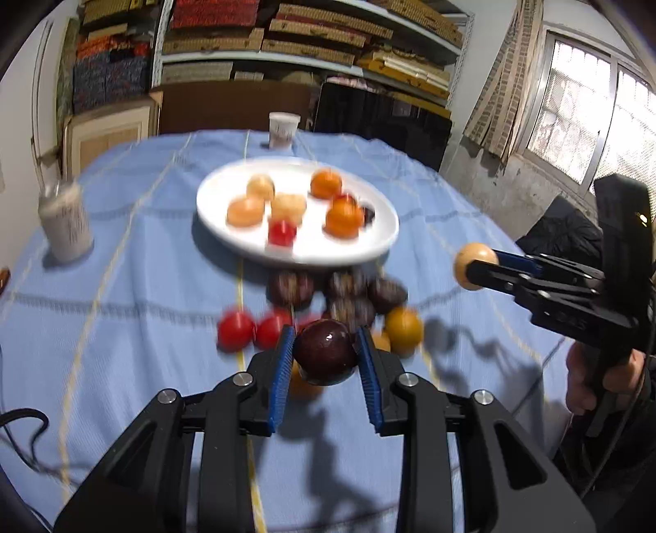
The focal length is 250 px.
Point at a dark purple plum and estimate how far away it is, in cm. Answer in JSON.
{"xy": [325, 356], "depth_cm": 10.6}
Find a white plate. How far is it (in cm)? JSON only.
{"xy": [368, 250], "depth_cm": 24.6}
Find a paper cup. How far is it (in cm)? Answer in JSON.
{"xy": [283, 129], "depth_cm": 49.7}
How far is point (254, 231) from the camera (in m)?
0.279
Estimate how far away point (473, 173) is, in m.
1.453
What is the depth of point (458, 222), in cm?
43.3
